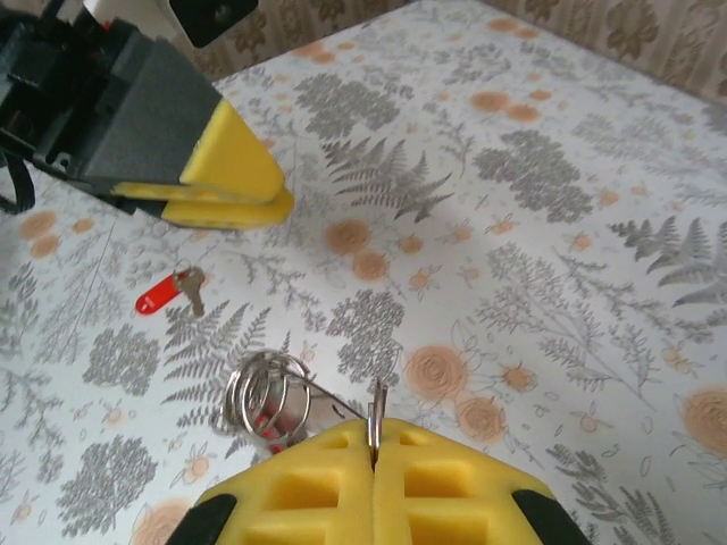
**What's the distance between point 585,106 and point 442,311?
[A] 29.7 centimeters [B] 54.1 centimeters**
A

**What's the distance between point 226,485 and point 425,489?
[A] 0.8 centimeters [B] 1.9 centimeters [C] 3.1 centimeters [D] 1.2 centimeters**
C

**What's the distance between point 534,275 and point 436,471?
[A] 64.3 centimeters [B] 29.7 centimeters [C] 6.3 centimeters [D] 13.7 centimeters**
B

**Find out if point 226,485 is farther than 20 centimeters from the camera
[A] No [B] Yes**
A

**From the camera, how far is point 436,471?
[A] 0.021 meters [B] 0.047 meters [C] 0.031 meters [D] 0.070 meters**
D

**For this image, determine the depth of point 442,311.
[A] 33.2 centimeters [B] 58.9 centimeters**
A

